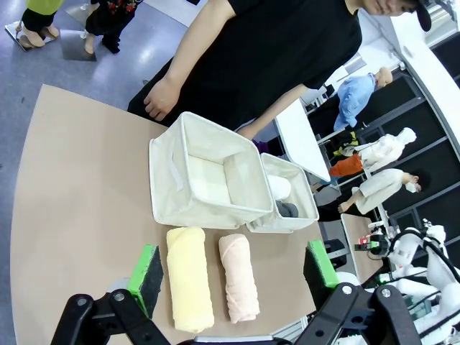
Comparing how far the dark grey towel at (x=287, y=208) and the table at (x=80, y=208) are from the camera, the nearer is the table.
